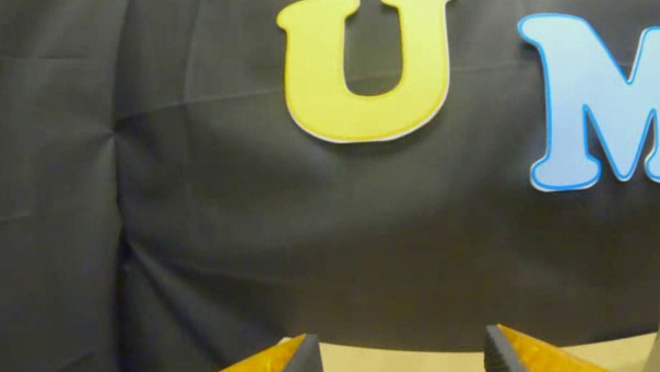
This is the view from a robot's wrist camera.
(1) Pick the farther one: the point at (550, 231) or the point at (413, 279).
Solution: point at (413, 279)
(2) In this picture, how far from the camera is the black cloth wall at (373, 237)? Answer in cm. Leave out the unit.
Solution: 62.4
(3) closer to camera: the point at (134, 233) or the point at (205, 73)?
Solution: point at (205, 73)
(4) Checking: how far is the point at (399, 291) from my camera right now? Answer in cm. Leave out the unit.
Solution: 62.1
